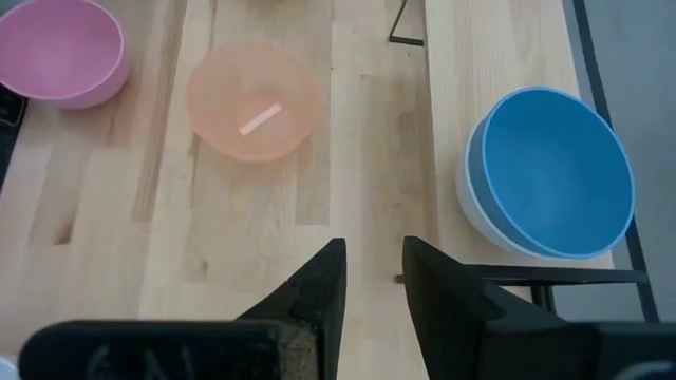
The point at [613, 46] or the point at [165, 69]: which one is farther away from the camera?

The point at [613, 46]

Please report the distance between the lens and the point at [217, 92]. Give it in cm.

Approx. 50.9cm

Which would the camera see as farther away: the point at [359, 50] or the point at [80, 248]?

The point at [359, 50]

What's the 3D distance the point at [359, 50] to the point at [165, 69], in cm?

Approx. 30.5cm

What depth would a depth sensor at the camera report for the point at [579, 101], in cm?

Approx. 30.4cm

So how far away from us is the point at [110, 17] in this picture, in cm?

Approx. 44.2cm

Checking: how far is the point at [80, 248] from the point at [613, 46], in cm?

Approx. 246.1cm

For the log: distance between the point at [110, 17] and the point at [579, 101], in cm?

Approx. 55.3cm

